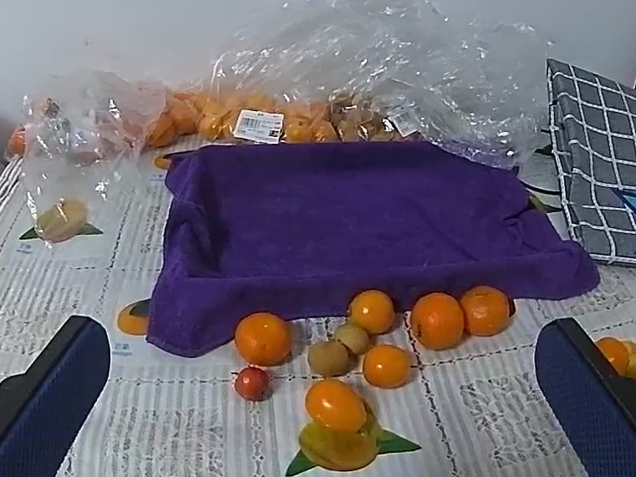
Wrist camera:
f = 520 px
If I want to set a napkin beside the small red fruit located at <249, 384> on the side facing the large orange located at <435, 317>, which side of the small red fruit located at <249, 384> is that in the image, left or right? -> right
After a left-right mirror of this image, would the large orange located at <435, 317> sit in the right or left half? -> left
